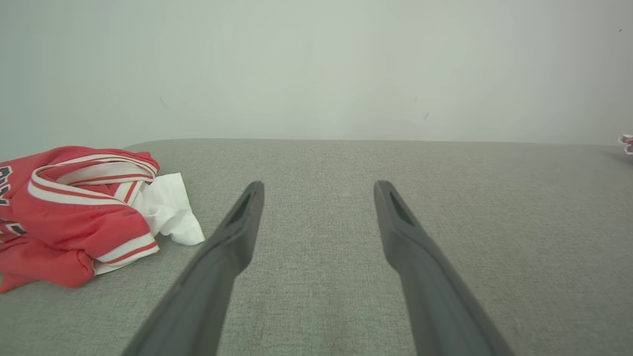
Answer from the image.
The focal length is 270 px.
Which sits further from the lens, the spot at (430, 290) or the spot at (514, 178)?
Answer:
spot at (514, 178)
Which sits further from the lens, the spot at (186, 105) or the spot at (259, 152)?
Answer:
spot at (186, 105)
Which sits further from the lens, the spot at (562, 296) or the spot at (612, 235)?
Answer:
spot at (612, 235)
At what distance from the camera does the spot at (52, 281) appear, in millimetres? Leave out the unit.
Answer:
196
